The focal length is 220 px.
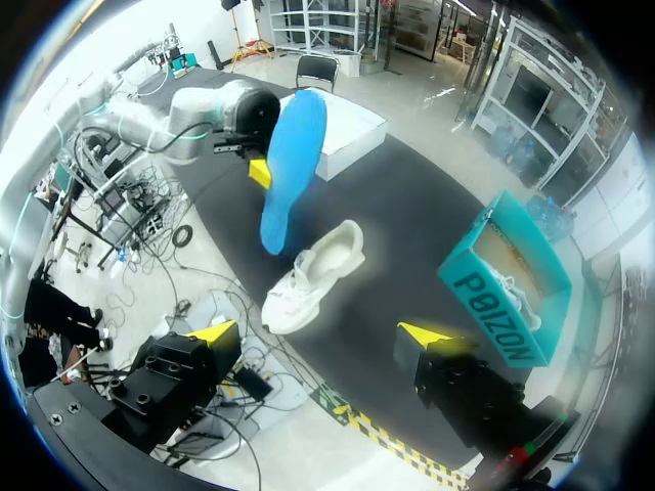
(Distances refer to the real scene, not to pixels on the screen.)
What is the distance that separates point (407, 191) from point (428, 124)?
208.7cm

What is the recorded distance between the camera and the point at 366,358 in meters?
0.425

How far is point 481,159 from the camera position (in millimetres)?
1731

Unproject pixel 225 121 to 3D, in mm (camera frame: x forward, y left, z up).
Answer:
(274, 149, 199)

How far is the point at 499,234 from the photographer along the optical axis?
51.9 cm

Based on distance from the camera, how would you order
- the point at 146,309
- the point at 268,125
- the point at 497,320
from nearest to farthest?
the point at 268,125 → the point at 497,320 → the point at 146,309

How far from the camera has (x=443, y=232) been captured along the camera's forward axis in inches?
21.20

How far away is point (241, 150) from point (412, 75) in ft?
13.291

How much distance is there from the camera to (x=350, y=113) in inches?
24.36

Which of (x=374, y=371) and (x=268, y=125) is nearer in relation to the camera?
(x=268, y=125)

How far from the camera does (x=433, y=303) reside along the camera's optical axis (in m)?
0.465

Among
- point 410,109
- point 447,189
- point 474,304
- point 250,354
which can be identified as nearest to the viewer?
point 474,304

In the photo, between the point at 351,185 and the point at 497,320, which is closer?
the point at 497,320

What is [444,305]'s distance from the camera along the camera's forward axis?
460 mm

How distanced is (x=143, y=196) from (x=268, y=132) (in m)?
2.052

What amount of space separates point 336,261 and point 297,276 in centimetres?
10.4

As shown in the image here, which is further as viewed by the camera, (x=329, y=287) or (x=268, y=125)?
(x=329, y=287)

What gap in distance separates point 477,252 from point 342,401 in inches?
40.44

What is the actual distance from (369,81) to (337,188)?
2.960m

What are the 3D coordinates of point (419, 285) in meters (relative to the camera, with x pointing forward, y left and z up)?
(0.485, -0.240, -0.093)

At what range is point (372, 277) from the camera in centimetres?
49.8

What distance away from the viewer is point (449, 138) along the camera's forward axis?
1860 millimetres

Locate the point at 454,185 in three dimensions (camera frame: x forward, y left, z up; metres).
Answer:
(0.607, -0.452, 0.210)
